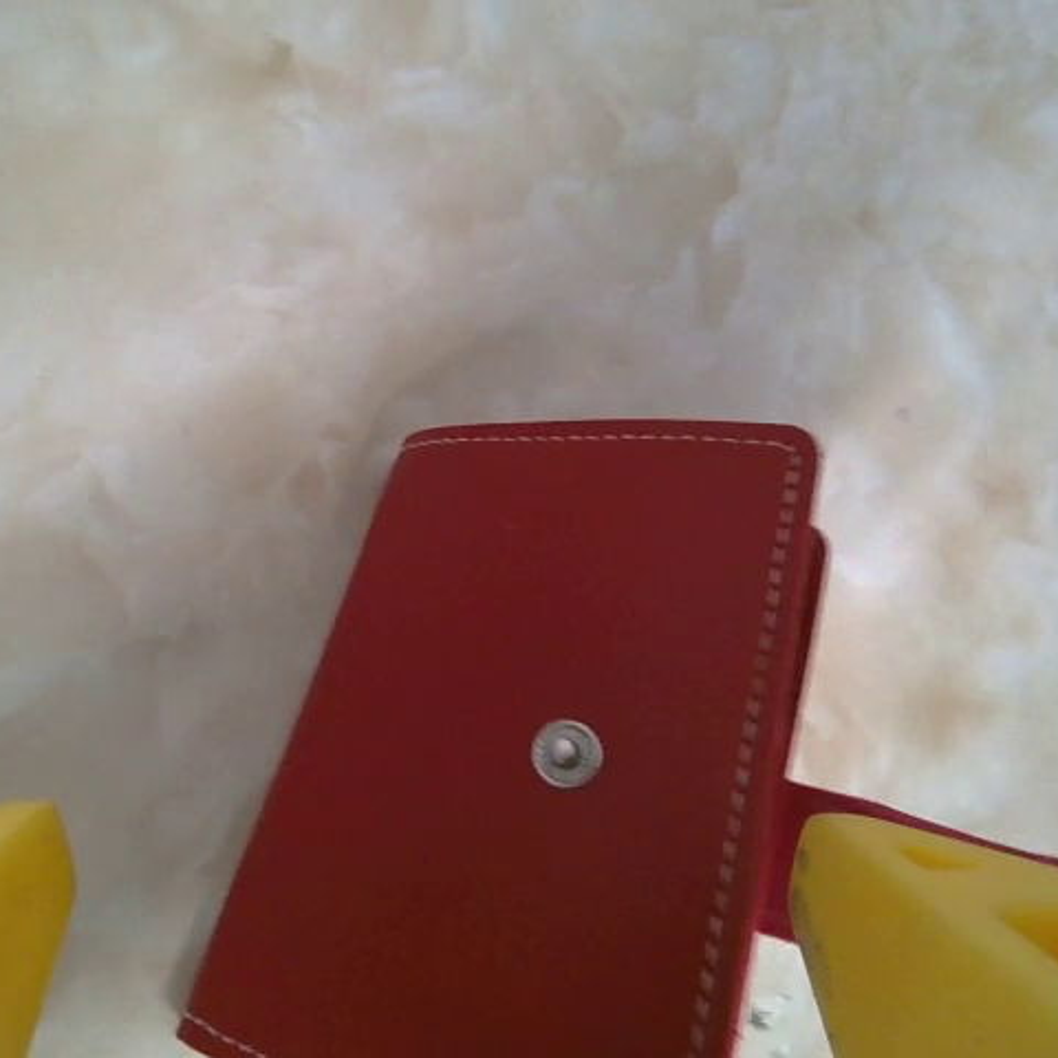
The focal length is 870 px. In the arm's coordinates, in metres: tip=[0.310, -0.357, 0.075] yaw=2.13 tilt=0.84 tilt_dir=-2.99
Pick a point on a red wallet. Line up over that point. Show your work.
Red wallet: pixel (532, 821)
Going straight down, the gripper lands at: (337, 840)
Offset right in the image ≈ 0.019 m
Offset up in the image ≈ 0.004 m
Image right, in the arm's axes = (cos(yaw), sin(yaw)) = (cos(2.13), sin(2.13)) = (-0.531, 0.848)
Image up, in the arm's axes = (-sin(yaw), cos(yaw)) = (-0.848, -0.531)
Move = offset right · image right + offset up · image up = 0.019 · (-0.531, 0.848) + 0.004 · (-0.848, -0.531) = (-0.013, 0.014) m
Target = tip + move = (0.310, -0.357) + (-0.013, 0.014) = (0.297, -0.343) m
Distance to move = √((-0.013)² + 0.014²) = 0.019 m
Lined up before the move (within 0.02 m)? 0.019 < 0.02, so yes
